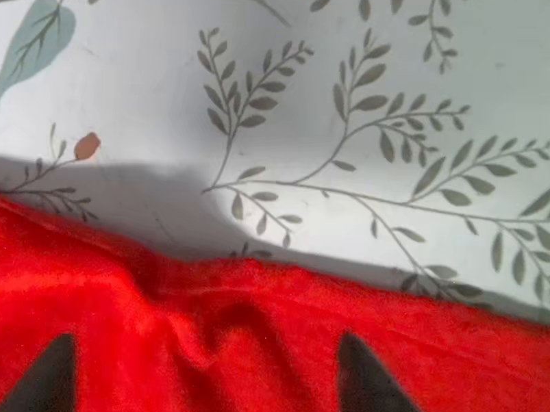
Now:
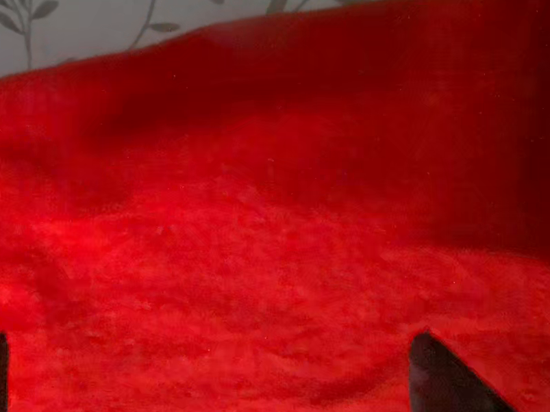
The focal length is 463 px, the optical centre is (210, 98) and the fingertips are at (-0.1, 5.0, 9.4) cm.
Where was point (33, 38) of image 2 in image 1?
[235, 142]
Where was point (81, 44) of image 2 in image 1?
[273, 160]
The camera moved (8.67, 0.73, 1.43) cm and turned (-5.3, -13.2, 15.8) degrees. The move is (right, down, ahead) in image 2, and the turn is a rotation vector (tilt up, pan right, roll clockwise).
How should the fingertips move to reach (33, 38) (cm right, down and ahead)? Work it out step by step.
Same point in image 1: (235, 142)
Lens distortion: small
Without the rotation = (235, 142) rotated by (5.3, 13.2, -15.8) degrees = (349, 76)
Disparity in x = 349 - 33 = 316 px
Pixels from centre = 349 - 210 = 139 px
Depth = (focal length * move right - pixels from centre * move ahead) / disparity = (463 * 8.67 - 139 * 1.43) / 316 = (4014.21 - 198.77) / 316 = 3815.44 / 316 = 12.1 cm
Right of the camera = (x - centre x) * depth / focal length = (33 - 210) * 12.1 / 463 = -4.6 cm
Down from the camera = (y - centre y) * depth / focal length = (38 - 98) * 12.1 / 463 = -1.6 cm
Offset = (right, down, depth) - fingertips = (-4.6, -1.6, 12.1) - (-0.1, 5.0, 9.4) = (-4.5, -6.6, 2.7) cm
Between the fingers? no
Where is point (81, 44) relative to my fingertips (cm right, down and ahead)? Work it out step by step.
Same point in image 1: (273, 160)
Lens distortion: small
Without the rotation = (273, 160) rotated by (5.3, 13.2, -15.8) degrees = (395, 84)
Disparity in x = 395 - 81 = 314 px
Pixels from centre = 395 - 210 = 185 px
Depth = (focal length * move right - pixels from centre * move ahead) / disparity = (463 * 8.67 - 185 * 1.43) / 314 = (4014.21 - 264.55) / 314 = 3749.66 / 314 = 11.9 cm
Right of the camera = (x - centre x) * depth / focal length = (81 - 210) * 11.9 / 463 = -3.3 cm
Down from the camera = (y - centre y) * depth / focal length = (44 - 98) * 11.9 / 463 = -1.4 cm
Offset = (right, down, depth) - fingertips = (-3.3, -1.4, 11.9) - (-0.1, 5.0, 9.4) = (-3.2, -6.4, 2.5) cm
Between the fingers? no
